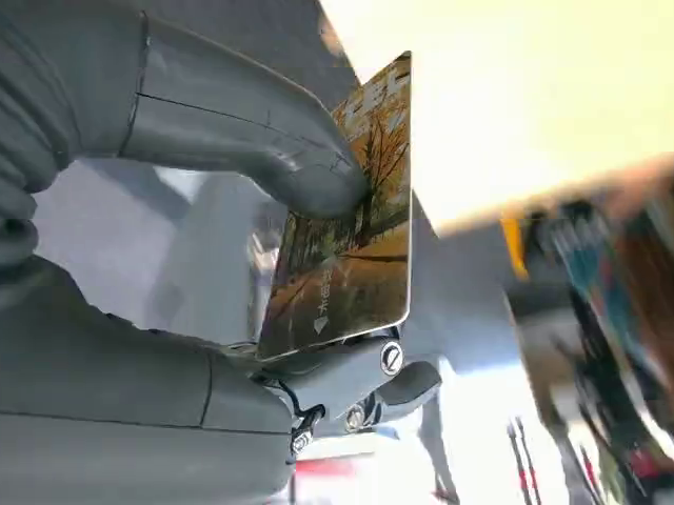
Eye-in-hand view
Tell me the distance from the viewpoint to the point at (127, 201).
a) 0.85 meters
b) 1.65 meters
b
Okay, how far behind the point at (647, 196) does the point at (201, 302) sit?
a) 0.57 meters
b) 0.34 meters
a
Say the depth of the point at (565, 110).
a) 0.20 meters
b) 0.41 meters
b
Does the point at (114, 174) sit beyond the 0.7 meters mark from the camera?
a) No
b) Yes
b
Give me the depth of the point at (104, 231).
a) 0.96 meters
b) 3.34 meters
c) 6.23 meters
d) 1.79 meters
d
